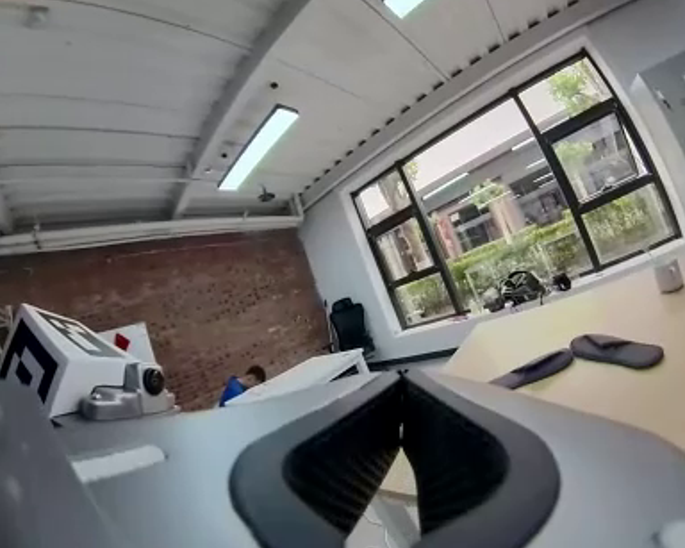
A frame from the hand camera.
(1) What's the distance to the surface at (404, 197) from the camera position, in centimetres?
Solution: Roughly 327.0 centimetres from the viewpoint.
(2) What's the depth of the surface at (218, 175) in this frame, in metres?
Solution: Around 2.759 metres.
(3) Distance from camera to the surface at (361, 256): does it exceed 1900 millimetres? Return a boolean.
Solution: True
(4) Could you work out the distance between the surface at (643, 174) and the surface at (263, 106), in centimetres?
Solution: Roughly 358.1 centimetres.
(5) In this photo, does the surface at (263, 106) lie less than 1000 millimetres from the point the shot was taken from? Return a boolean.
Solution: False
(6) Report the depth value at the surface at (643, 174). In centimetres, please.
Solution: Close to 139.1 centimetres.
